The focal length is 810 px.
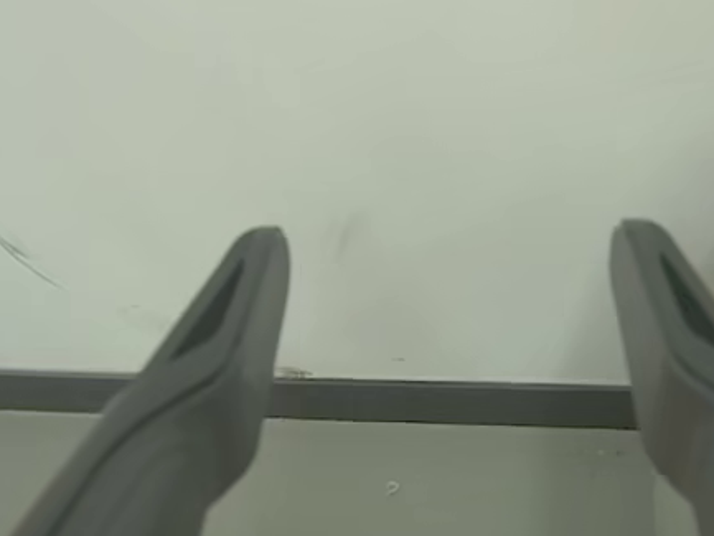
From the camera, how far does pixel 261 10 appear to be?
43.8cm

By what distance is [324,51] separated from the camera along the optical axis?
44.6 centimetres

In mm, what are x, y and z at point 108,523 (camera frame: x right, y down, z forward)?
(-21, 22, 72)

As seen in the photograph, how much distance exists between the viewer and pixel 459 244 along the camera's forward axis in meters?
0.518

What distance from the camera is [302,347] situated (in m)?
0.605

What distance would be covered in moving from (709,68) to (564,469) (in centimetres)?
31.0

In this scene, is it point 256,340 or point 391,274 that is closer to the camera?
point 256,340

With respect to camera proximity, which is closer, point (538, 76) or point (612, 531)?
point (538, 76)

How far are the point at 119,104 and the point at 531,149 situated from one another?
24.7 centimetres

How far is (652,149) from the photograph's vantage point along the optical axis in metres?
0.444

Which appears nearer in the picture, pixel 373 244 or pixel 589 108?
pixel 589 108

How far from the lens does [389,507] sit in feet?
1.934

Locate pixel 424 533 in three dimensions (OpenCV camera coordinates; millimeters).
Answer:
(48, 182, 569)

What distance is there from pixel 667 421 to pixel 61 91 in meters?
0.479

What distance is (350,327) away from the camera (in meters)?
0.584

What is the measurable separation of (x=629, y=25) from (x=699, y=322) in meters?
0.350

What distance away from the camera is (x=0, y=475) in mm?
664

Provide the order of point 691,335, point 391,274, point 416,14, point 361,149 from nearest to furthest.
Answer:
point 691,335 → point 416,14 → point 361,149 → point 391,274

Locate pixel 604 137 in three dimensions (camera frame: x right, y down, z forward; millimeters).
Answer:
(139, -72, 446)

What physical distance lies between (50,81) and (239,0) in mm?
138

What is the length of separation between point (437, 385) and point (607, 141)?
9.32 inches

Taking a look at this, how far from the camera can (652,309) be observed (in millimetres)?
91

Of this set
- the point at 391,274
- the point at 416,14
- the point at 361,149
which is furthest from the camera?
the point at 391,274
